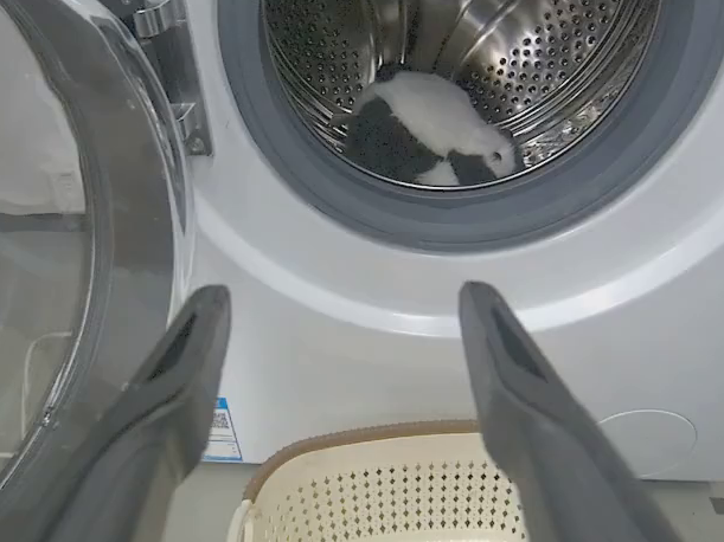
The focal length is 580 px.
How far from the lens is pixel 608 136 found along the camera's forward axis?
44.3 cm

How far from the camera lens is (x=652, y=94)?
408mm

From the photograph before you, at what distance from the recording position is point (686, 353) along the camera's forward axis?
0.504 m

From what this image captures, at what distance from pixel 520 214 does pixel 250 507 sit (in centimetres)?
32.5

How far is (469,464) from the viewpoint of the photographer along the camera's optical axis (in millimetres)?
557

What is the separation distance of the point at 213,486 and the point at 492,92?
60.2 centimetres

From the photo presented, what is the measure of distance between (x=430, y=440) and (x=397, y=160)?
299mm

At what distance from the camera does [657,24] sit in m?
0.392

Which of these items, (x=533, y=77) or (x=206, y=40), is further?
(x=533, y=77)

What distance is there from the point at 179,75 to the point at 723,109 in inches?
14.99

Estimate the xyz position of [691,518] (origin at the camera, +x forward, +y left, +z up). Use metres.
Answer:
(0.605, -0.345, -0.261)

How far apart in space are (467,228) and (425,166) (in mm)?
180

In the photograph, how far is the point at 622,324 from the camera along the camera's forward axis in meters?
0.490

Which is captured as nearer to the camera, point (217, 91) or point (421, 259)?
point (217, 91)

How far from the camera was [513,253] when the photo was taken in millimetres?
480

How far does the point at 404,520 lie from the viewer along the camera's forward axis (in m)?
0.588

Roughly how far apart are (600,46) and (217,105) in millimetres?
482

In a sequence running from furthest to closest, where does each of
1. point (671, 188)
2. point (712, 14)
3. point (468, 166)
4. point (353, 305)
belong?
1. point (468, 166)
2. point (353, 305)
3. point (671, 188)
4. point (712, 14)

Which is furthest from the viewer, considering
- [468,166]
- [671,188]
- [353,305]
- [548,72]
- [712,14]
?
[548,72]

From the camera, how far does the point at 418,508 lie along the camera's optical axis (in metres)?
0.583

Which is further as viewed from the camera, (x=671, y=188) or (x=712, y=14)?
(x=671, y=188)

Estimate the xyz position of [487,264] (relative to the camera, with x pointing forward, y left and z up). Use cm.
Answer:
(48.7, -10.4, 0.5)

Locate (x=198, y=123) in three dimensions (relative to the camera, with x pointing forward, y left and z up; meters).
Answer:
(0.425, 0.122, 0.109)
